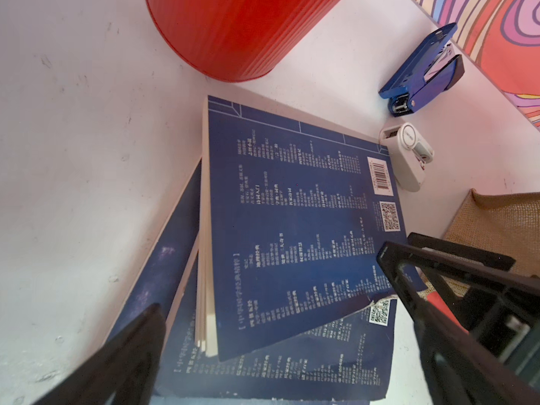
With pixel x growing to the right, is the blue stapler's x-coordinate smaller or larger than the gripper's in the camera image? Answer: larger
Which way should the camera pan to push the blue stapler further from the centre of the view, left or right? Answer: left
